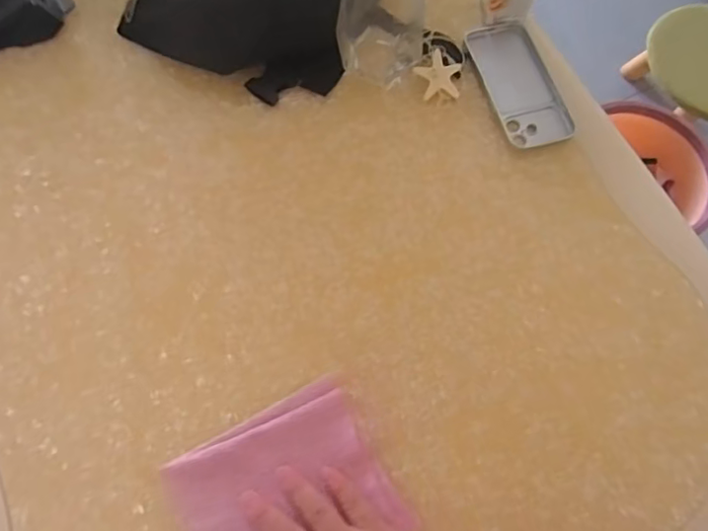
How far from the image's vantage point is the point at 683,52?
997mm

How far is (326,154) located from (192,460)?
29.5cm

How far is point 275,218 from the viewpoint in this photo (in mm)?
548

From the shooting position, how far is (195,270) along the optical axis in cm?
53.4

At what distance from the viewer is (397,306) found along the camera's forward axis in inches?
20.46

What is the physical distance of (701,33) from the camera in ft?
3.172

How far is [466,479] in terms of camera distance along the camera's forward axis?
0.476 meters

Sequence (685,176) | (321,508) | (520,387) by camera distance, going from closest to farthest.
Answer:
1. (321,508)
2. (520,387)
3. (685,176)

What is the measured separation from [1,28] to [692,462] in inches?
30.94

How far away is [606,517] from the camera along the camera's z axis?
1.534ft

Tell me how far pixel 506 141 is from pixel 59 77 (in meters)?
0.479

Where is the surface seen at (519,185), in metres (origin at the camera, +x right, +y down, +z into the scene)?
(0.164, -0.081, 0.559)

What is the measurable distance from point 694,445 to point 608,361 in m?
0.090

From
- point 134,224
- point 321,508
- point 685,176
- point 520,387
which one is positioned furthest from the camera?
point 685,176

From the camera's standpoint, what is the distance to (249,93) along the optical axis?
1.958 ft

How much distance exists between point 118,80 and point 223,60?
0.113 m

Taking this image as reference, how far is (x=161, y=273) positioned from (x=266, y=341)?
11.5 centimetres

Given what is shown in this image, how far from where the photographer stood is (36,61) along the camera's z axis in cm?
62.5

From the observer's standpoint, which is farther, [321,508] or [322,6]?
[322,6]

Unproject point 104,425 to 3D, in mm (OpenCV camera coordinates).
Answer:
(-200, 126, 491)

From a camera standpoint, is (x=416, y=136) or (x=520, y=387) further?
(x=416, y=136)

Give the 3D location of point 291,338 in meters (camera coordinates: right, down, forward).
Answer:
(-0.053, 0.060, 0.515)

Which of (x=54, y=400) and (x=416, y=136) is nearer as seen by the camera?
(x=54, y=400)
